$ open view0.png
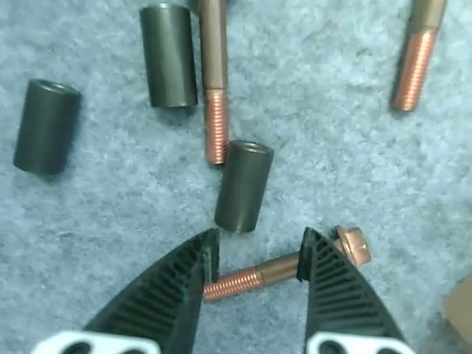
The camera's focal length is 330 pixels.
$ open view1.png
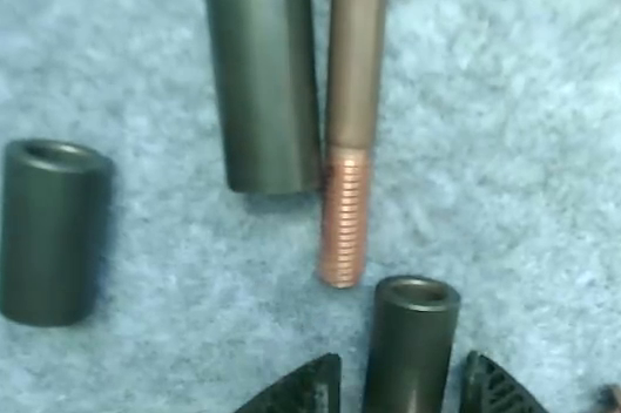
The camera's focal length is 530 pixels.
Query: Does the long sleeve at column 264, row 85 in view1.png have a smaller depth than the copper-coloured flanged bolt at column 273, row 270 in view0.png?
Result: yep
